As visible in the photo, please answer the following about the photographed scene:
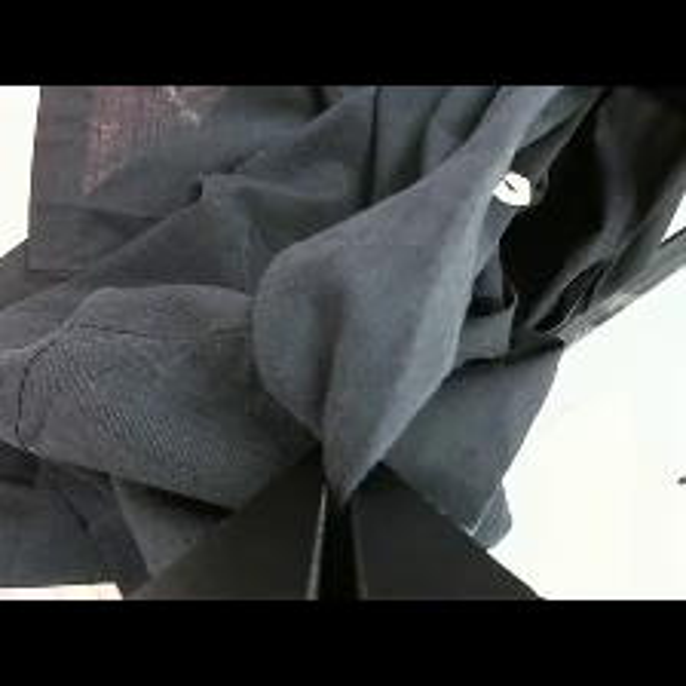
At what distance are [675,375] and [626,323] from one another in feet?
0.20

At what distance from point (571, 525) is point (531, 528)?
35mm

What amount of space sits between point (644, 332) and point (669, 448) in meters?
0.09

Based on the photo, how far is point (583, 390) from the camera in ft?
1.67

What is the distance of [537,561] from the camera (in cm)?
50.5

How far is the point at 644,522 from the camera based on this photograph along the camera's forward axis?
1.782ft

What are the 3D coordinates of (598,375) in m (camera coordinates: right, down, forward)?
(0.195, 0.014, 0.515)

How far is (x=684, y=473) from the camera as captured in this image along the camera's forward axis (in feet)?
1.82

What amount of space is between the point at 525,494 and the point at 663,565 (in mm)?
147

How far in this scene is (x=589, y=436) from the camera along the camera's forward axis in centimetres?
51.6

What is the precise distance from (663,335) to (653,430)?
0.07 meters

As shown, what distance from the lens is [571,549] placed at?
1.695 feet

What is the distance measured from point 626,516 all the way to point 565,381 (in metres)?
0.12

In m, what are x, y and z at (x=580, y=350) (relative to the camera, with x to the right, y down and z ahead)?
(0.179, -0.003, 0.506)

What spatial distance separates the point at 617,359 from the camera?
52.1cm

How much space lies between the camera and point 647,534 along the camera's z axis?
0.55 metres

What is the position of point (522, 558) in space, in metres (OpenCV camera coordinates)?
(0.138, 0.139, 0.500)

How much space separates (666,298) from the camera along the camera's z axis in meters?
0.54
